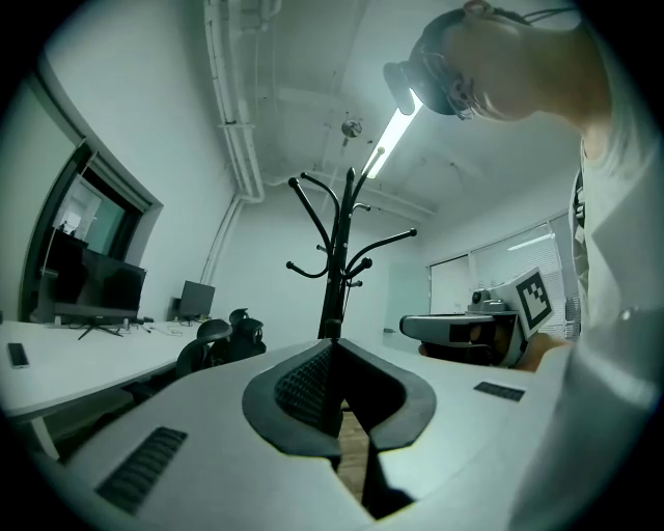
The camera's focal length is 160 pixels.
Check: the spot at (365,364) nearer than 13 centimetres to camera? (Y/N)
Y

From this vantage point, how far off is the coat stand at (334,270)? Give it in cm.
39.3 centimetres

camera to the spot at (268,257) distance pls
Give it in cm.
246.3 centimetres

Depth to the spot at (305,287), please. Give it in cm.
251.6 centimetres

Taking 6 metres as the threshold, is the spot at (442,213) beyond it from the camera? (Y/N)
N

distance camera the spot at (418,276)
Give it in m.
3.093 metres

